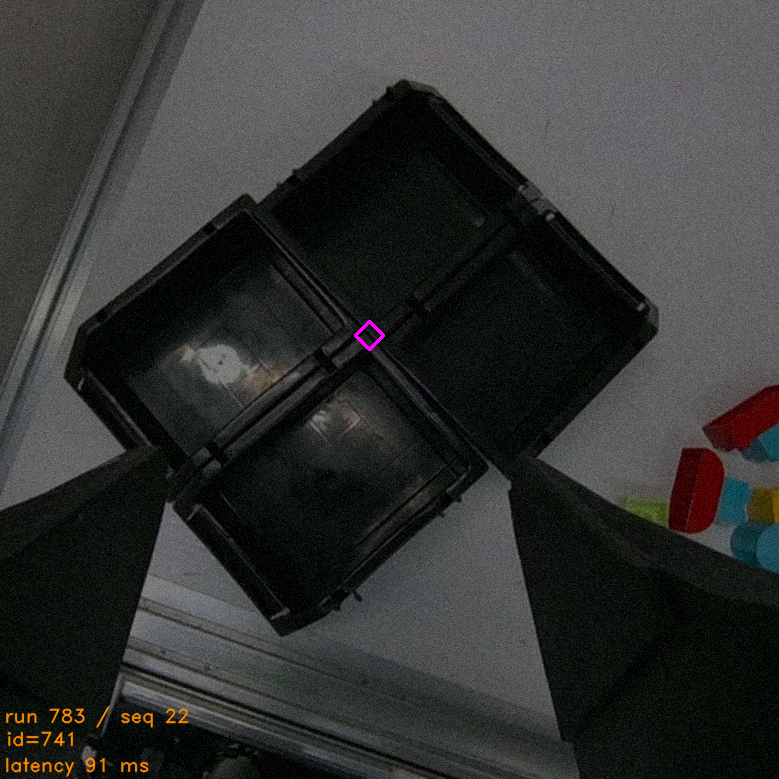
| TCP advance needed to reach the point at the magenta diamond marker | 20.7cm |
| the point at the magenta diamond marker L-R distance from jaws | Right 1.0cm |
